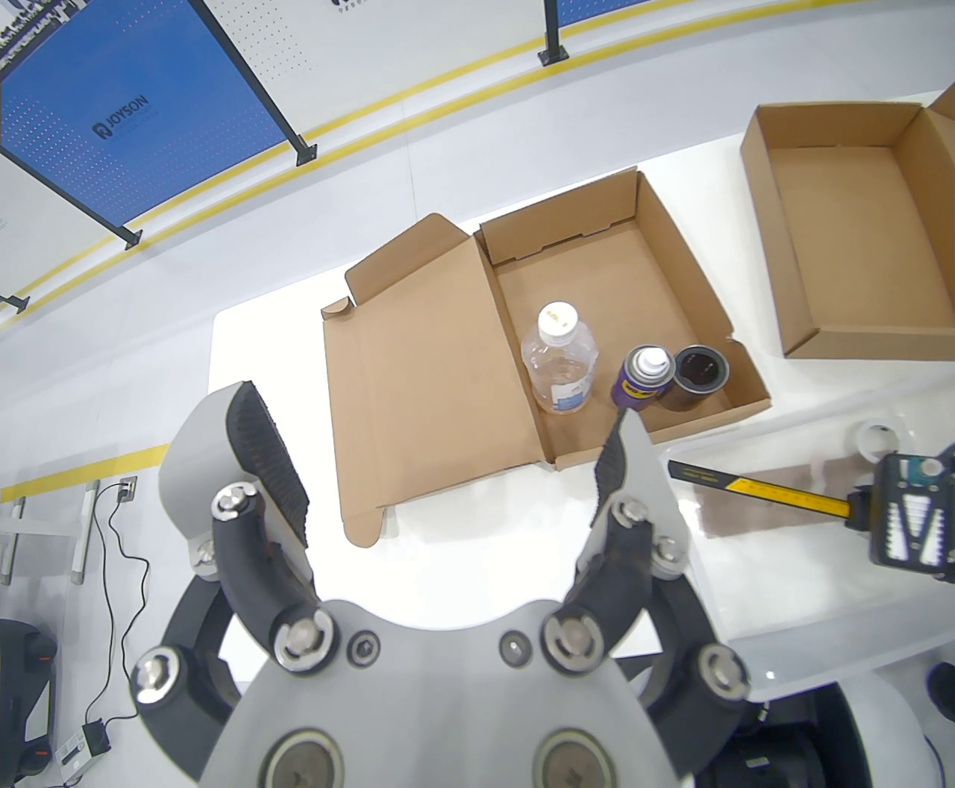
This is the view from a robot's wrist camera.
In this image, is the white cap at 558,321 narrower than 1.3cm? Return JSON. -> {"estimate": false}
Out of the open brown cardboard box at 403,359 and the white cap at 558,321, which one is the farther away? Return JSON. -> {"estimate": "open brown cardboard box"}
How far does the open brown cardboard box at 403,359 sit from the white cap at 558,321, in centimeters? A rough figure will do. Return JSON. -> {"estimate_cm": 25}
